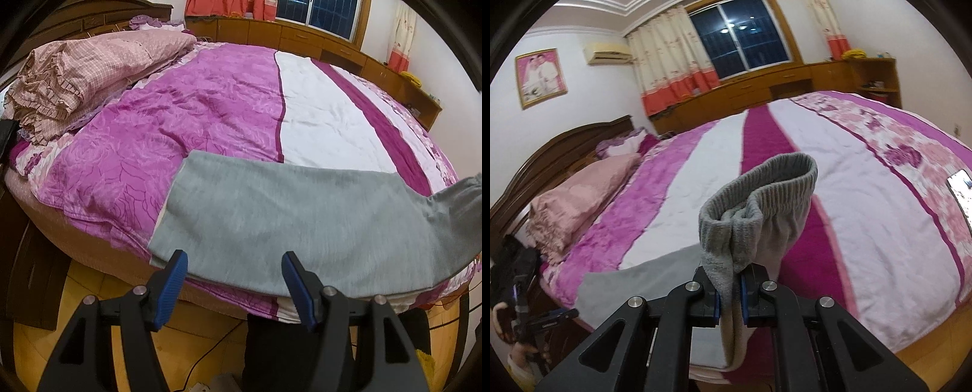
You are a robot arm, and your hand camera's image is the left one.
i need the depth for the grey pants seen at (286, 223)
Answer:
~19.0 cm
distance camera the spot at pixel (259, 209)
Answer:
~19.5 cm
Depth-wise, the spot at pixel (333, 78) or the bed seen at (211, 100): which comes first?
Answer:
the bed seen at (211, 100)
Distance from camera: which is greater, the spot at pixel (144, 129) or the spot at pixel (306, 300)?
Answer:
the spot at pixel (144, 129)
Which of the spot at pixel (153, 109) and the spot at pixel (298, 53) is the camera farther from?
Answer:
the spot at pixel (298, 53)
